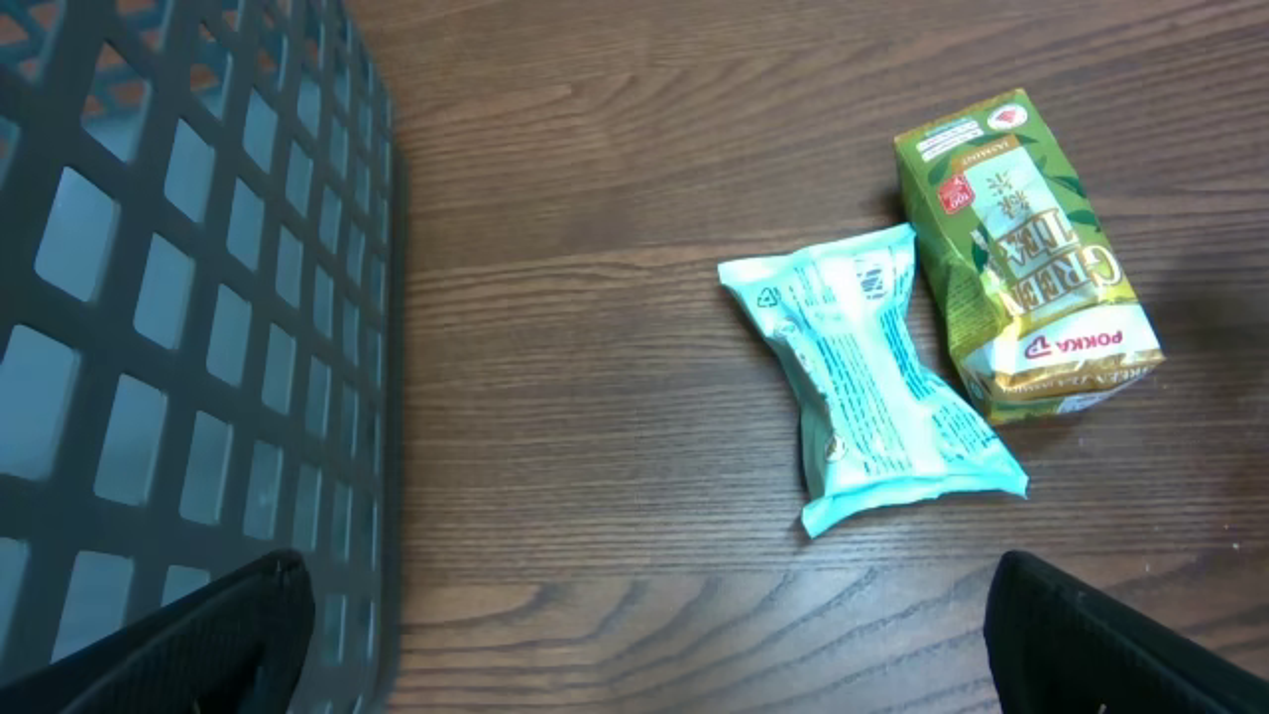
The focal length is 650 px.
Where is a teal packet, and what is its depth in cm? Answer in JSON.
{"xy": [901, 447], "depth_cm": 23.7}
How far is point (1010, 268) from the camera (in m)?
0.245
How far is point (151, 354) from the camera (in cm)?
14.1
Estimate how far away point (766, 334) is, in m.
0.278
